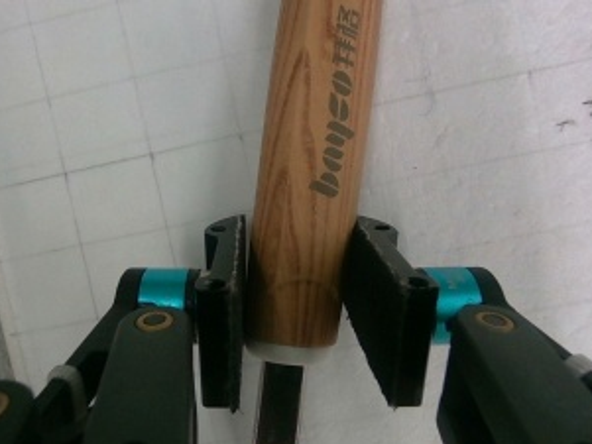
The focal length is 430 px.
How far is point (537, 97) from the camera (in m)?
0.104
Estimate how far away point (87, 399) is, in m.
0.067
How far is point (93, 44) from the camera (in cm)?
10.9
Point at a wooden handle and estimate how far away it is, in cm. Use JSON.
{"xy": [329, 28], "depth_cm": 8.2}
